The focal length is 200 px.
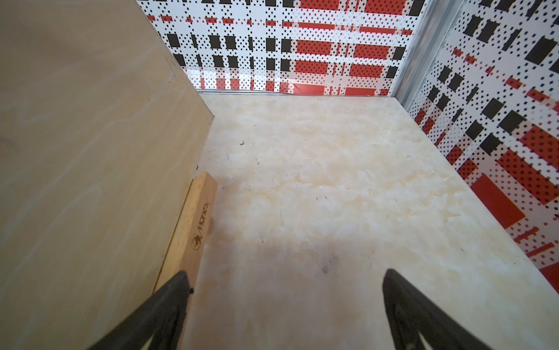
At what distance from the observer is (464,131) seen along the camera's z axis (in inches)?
12.29

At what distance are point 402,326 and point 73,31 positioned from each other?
21.5cm

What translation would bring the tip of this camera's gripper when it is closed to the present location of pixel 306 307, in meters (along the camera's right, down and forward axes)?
(0.020, 0.052, 0.064)

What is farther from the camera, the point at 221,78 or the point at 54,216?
the point at 221,78

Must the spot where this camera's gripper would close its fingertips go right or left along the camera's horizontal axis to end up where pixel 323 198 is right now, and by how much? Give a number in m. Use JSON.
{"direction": "right", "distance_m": 0.050}

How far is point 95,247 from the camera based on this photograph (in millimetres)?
96

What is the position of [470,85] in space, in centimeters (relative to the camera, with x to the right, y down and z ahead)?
(29.3, -12.4, 30.1)

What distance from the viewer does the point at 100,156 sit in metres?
0.107

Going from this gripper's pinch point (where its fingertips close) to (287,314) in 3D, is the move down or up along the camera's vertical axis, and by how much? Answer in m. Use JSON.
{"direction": "down", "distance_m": 0.055}

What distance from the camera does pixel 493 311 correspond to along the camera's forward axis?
0.528 ft

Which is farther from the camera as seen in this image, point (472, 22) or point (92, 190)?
point (472, 22)

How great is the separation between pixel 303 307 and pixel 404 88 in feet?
1.436

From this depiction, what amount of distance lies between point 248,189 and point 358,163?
15.4cm

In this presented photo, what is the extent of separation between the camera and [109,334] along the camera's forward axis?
2.37 inches

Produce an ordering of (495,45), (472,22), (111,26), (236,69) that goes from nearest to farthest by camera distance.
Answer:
(111,26) → (495,45) → (472,22) → (236,69)

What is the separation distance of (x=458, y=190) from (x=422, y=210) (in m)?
0.071

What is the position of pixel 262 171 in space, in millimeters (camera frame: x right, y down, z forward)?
(-24, -1, 255)

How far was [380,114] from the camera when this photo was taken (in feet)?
1.171

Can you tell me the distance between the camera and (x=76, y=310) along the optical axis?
0.085 metres

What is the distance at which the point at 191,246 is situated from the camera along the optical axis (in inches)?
5.38

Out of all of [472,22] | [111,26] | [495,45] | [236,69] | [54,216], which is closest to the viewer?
[54,216]

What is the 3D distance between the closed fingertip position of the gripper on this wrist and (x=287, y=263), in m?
0.091

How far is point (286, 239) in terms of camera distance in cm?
19.6

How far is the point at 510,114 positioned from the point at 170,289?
0.399m

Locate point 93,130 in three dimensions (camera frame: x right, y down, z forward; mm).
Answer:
(-103, -21, 106)

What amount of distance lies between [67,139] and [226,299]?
14.3 cm
